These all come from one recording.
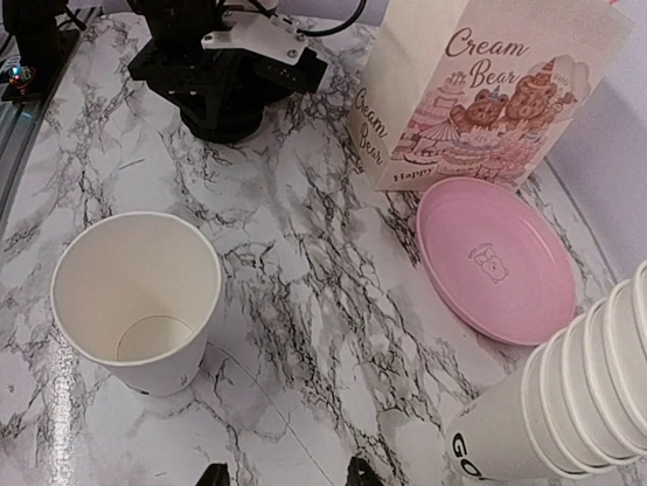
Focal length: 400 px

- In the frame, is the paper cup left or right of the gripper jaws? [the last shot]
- left
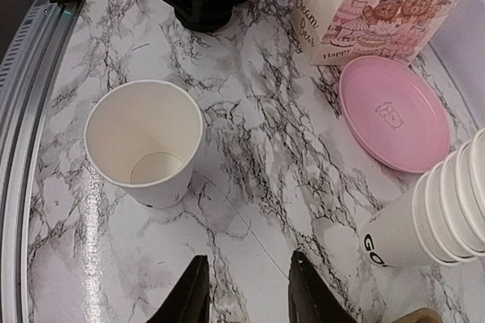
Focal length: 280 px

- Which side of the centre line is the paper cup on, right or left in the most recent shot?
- left
